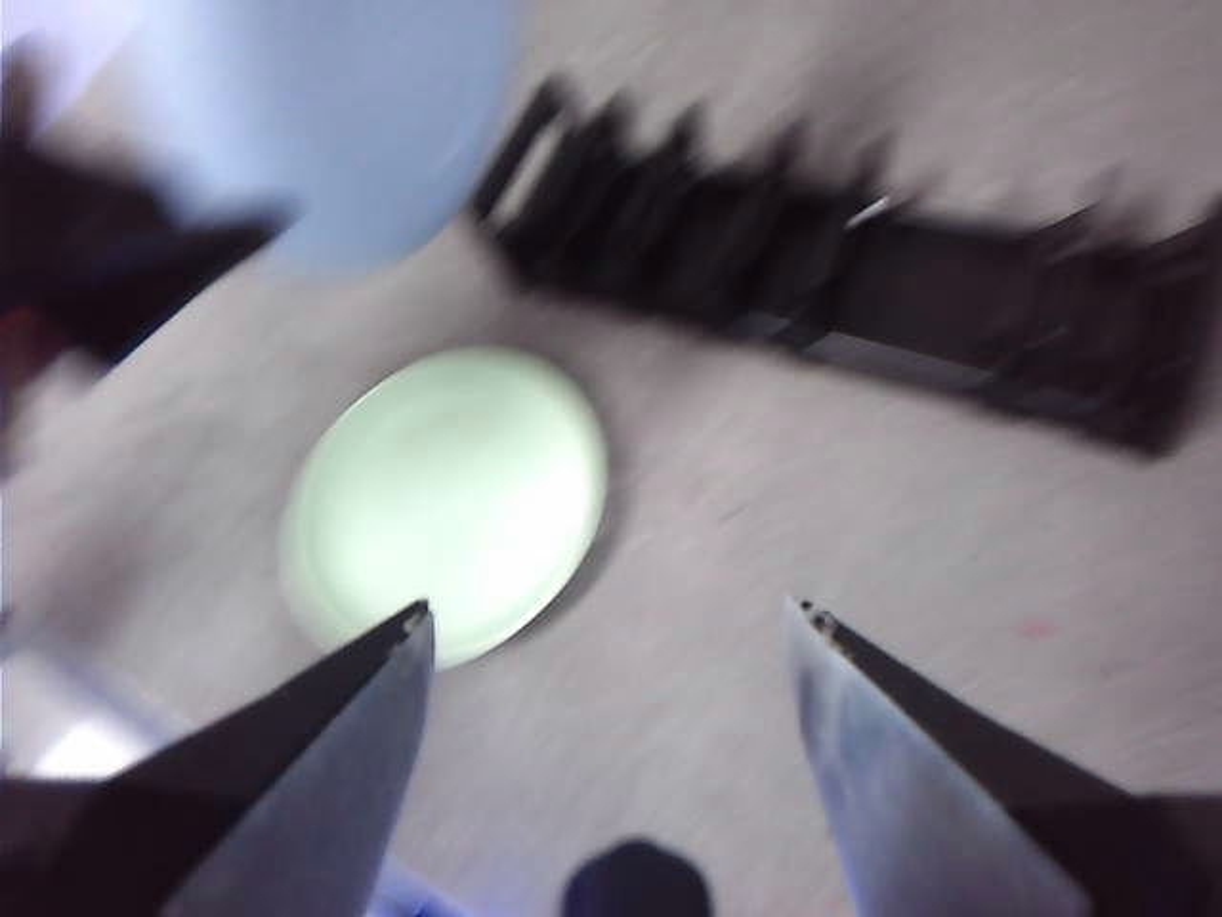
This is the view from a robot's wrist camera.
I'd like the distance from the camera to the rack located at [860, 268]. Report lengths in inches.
Looks like 20.2 inches.
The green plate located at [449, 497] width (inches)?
The green plate located at [449, 497]: about 8.9 inches.
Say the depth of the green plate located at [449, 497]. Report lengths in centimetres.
The green plate located at [449, 497] sits about 53.5 centimetres away.
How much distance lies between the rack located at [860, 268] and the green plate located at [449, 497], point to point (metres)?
About 0.285 metres, straight-line.
